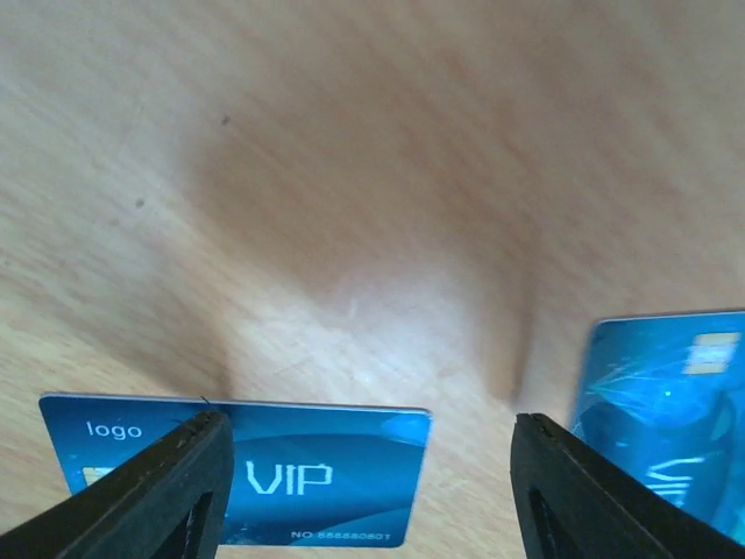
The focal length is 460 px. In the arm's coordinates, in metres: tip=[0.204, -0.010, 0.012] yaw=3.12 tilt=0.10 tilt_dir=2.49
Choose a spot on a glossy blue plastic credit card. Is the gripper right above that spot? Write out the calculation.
Glossy blue plastic credit card: at (327, 474)
Where the gripper would land: (369, 412)
Offset right in the picture ~ -0.010 m
Offset up in the picture ~ -0.021 m
Picture right, in the arm's axes = (cos(yaw), sin(yaw)) = (cos(3.12), sin(3.12)) = (-1.000, 0.022)
Picture up, in the arm's axes = (-sin(yaw), cos(yaw)) = (-0.022, -1.000)
Move = offset right * picture right + offset up * picture up = -0.010 * (-1.000, 0.022) + (-0.021) * (-0.022, -1.000) = (0.010, 0.021) m
Goal = tip + move = (0.204, -0.010) + (0.010, 0.021) = (0.214, 0.011) m
Distance to move = sqrt(0.010**2 + 0.021**2) = 0.023 m
Lined up (within 0.02 m)? 0.023 >= 0.02, so no
